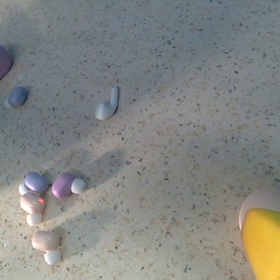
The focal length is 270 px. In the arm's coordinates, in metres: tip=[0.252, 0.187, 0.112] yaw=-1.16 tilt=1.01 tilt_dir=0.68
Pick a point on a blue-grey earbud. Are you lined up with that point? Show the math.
Blue-grey earbud: pixel (17, 97)
Where the gripper would land, going straight down: (168, 244)
Gap right in the image ≈ -0.134 m
Gap up in the image ≈ 0.142 m
Image right, in the arm's axes = (cos(yaw), sin(yaw)) = (cos(-1.16), sin(-1.16)) = (0.399, -0.917)
Image up, in the arm's axes = (-sin(yaw), cos(yaw)) = (0.917, 0.399)
Move = gap right × image right + gap up × image up = -0.134 × (0.399, -0.917) + 0.142 × (0.917, 0.399) = (0.077, 0.180) m
New position = tip + move = (0.252, 0.187) + (0.077, 0.180) = (0.329, 0.367) m
Distance to move = √(0.077² + 0.180²) = 0.196 m
Lined up (within 0.02 m)? 0.196 ≥ 0.02, so no
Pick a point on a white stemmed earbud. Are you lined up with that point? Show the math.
White stemmed earbud: pixel (106, 104)
Where the gripper would land, going straight down: (168, 244)
Gap right in the image ≈ -0.036 m
Gap up in the image ≈ 0.110 m
Image right, in the arm's axes = (cos(yaw), sin(yaw)) = (cos(-1.16), sin(-1.16)) = (0.399, -0.917)
Image up, in the arm's axes = (-sin(yaw), cos(yaw)) = (0.917, 0.399)
Move = gap right × image right + gap up × image up = -0.036 × (0.399, -0.917) + 0.110 × (0.917, 0.399) = (0.087, 0.077) m
New position = tip + move = (0.252, 0.187) + (0.087, 0.077) = (0.339, 0.264) m
Distance to move = √(0.087² + 0.077²) = 0.116 m
Lined up (within 0.02 m)? 0.116 ≥ 0.02, so no
